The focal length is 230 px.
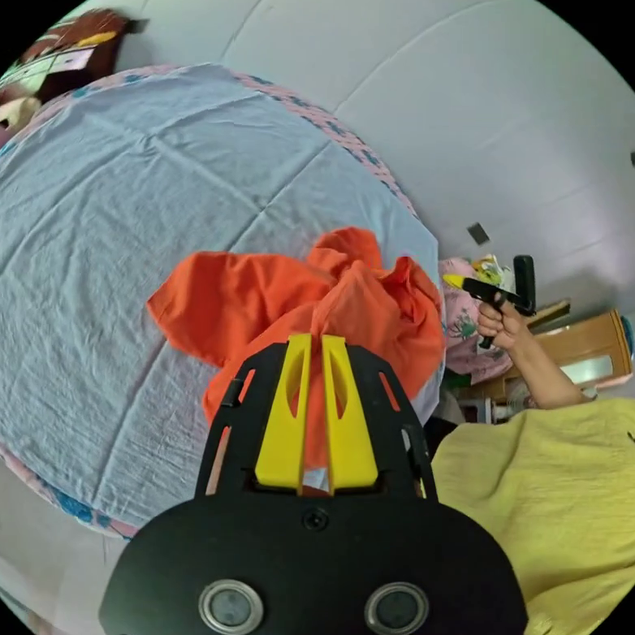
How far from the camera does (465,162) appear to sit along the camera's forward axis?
106.2 cm

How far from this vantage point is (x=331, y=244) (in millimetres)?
478

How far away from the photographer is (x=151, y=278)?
0.295m

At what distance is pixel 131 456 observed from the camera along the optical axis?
0.657ft

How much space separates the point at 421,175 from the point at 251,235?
1.345 metres

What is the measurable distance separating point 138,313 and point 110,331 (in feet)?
0.161

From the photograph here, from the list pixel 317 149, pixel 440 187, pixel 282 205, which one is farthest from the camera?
pixel 440 187

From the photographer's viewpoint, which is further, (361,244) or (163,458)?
(361,244)

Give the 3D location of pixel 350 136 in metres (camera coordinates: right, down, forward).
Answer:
(0.168, -0.935, 0.976)

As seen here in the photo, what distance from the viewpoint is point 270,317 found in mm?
360

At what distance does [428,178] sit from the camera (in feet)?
4.035

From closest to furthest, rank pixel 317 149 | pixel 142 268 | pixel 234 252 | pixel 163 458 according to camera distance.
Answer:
pixel 163 458
pixel 142 268
pixel 234 252
pixel 317 149

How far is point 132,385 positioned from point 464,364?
2509 mm

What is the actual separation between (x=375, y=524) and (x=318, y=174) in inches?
30.65

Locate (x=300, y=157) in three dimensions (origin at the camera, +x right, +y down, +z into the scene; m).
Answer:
(-0.052, -0.493, 0.618)

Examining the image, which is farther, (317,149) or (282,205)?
(317,149)

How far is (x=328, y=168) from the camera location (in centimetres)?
69.0

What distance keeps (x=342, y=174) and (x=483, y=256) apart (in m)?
1.671

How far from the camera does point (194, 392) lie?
283mm

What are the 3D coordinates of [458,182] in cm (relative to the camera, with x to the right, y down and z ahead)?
(90.5, -89.9, 119.6)

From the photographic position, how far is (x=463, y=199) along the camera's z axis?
129.4 cm

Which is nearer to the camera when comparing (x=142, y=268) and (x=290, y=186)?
(x=142, y=268)

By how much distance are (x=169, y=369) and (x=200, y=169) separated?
41.6 cm
